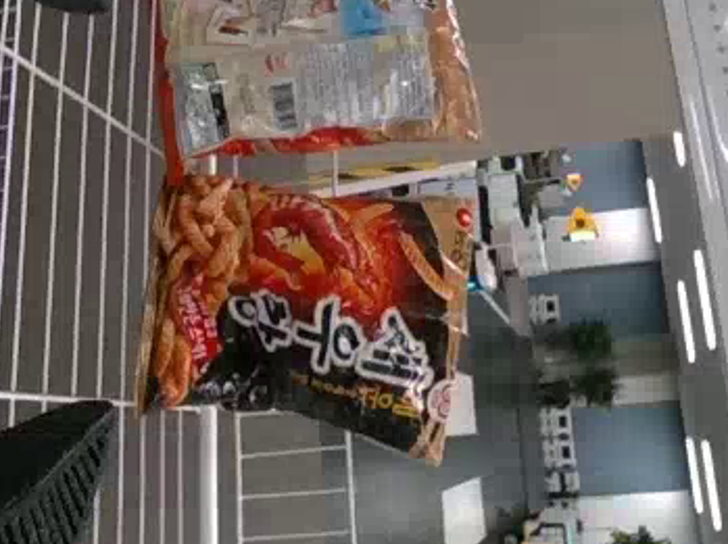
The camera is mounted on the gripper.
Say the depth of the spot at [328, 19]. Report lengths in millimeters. 532 millimeters.
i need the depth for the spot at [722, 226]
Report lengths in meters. 0.505 meters, roughly.
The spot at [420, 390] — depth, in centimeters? I'd estimate 50.5 centimeters.
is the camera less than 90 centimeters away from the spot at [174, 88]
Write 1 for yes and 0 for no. 1
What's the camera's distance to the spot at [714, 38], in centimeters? I'd estimate 52.8 centimeters.
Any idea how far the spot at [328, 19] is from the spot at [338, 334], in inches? About 8.1 inches, straight-line.
